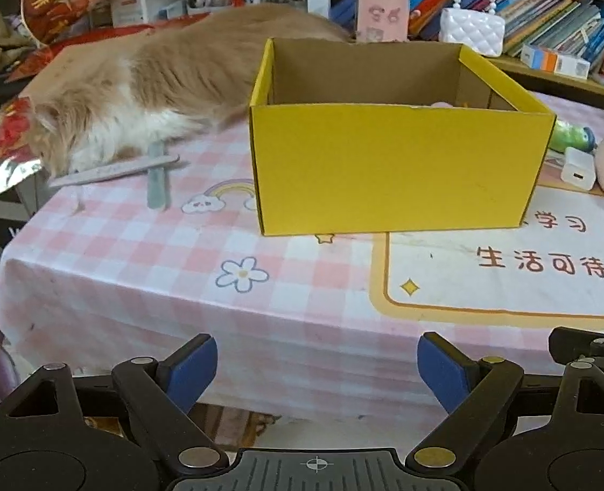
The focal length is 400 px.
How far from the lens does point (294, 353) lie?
0.950 feet

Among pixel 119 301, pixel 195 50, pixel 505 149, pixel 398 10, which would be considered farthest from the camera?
pixel 398 10

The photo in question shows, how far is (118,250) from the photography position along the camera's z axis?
0.331 m

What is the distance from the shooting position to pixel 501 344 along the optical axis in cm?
25.0

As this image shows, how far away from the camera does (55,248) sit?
1.099 feet

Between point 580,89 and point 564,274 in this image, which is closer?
point 564,274

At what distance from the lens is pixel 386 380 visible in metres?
0.285

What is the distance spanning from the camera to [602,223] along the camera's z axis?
34.5cm

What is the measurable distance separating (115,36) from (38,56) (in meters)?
0.242

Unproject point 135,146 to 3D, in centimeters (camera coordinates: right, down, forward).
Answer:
(-20.2, -11.8, 44.6)

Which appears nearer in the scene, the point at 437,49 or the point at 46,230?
the point at 46,230

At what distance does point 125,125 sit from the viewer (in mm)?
435

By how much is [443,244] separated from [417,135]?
0.101m

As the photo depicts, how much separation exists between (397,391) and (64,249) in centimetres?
31.9

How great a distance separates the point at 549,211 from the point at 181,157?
40.9cm

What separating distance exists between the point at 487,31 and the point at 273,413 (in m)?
0.723

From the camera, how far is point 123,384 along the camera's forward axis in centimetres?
8.3

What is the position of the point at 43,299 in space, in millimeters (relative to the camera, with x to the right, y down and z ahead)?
(-268, 56, 351)

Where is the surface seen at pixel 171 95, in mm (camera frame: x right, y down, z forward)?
(-165, -187, 463)

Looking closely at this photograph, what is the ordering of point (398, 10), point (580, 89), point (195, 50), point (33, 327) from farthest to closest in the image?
point (580, 89) → point (398, 10) → point (195, 50) → point (33, 327)

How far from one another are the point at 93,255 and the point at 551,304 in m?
0.389

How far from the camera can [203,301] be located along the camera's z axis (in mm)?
288

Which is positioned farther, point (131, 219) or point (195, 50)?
point (195, 50)
